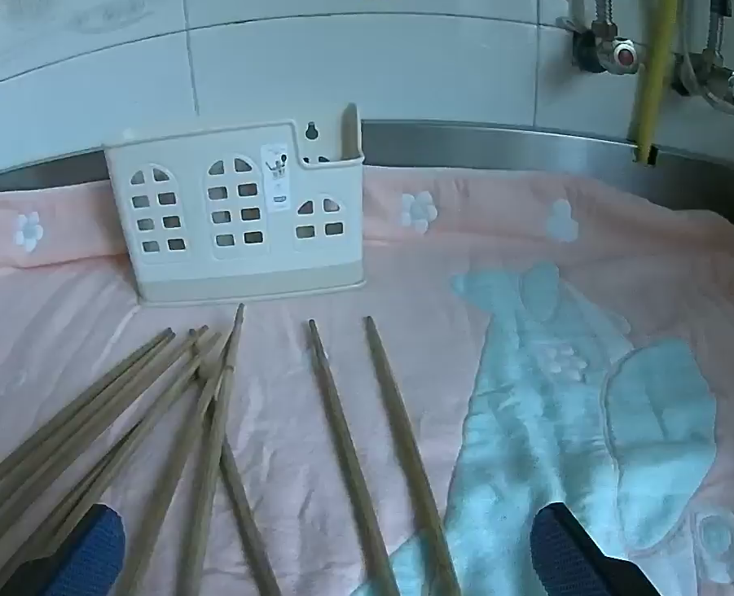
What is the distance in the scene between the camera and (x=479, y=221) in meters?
0.47

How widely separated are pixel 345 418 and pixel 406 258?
8.44 inches

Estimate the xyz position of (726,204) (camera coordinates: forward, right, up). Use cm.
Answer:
(46.5, 41.5, 12.3)

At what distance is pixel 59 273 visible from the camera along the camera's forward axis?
45.4cm

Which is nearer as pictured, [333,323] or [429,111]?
[333,323]

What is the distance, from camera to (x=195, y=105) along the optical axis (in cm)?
45.4

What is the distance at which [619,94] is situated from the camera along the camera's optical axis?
44.3 centimetres

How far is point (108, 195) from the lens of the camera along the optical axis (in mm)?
450

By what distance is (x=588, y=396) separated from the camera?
295 mm

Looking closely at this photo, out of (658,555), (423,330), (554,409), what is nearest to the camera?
(658,555)

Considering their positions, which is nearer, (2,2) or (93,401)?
(93,401)

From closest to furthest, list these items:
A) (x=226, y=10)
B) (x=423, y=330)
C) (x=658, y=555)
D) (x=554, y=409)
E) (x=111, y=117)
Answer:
(x=658, y=555) < (x=554, y=409) < (x=423, y=330) < (x=226, y=10) < (x=111, y=117)

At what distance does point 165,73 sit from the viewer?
1.425ft

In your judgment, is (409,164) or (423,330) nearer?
(423,330)

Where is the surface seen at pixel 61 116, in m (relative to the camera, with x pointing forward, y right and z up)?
(0.446, -0.320, 0.209)

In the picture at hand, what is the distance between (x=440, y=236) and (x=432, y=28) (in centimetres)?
20.3

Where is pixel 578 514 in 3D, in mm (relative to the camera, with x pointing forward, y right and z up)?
(203, 101, -97)

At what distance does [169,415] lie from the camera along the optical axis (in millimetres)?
279

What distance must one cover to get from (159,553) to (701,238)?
53.6 cm

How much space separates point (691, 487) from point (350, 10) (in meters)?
0.46

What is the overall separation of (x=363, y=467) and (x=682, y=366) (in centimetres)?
24.9

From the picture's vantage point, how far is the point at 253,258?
0.38m

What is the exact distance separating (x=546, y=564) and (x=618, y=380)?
254 mm
